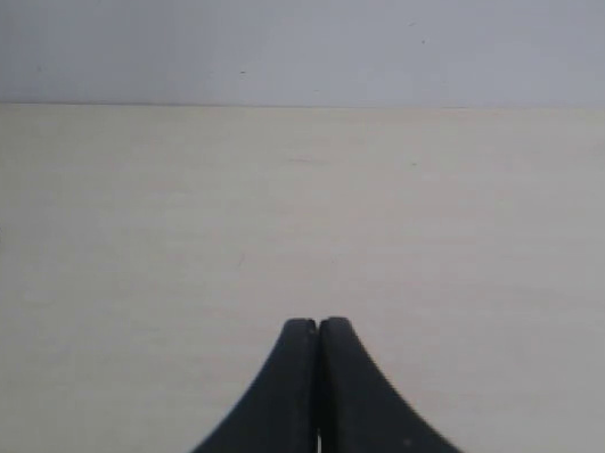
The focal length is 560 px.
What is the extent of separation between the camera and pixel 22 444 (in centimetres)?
29.0

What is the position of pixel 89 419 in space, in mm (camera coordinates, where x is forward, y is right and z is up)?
(303, -112, -101)

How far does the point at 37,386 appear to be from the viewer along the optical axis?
1.052 ft

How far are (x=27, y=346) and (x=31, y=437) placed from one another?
0.226 feet

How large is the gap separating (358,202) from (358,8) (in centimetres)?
23.9

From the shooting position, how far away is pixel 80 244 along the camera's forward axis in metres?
0.434

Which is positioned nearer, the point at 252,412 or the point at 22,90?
the point at 252,412

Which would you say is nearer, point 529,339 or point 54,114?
point 529,339

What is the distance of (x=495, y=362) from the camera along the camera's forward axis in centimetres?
33.5

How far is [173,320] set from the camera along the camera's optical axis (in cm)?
36.6

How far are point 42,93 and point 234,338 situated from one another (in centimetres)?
45.7

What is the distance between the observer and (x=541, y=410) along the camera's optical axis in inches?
12.09

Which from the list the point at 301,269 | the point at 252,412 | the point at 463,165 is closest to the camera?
the point at 252,412

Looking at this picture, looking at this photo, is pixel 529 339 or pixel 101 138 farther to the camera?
pixel 101 138

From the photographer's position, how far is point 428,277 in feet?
1.309

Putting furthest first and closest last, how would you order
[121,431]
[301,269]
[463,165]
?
1. [463,165]
2. [301,269]
3. [121,431]

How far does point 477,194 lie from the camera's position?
1.601 ft

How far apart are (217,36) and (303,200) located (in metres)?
0.247

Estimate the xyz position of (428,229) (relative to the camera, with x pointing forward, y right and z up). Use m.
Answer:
(0.447, 0.101, -0.002)

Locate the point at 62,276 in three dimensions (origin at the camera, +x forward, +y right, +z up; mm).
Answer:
(402, -169, -35)

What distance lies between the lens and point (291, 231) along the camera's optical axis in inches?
17.56

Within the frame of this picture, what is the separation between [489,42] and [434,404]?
0.436 meters

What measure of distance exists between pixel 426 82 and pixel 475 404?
413mm
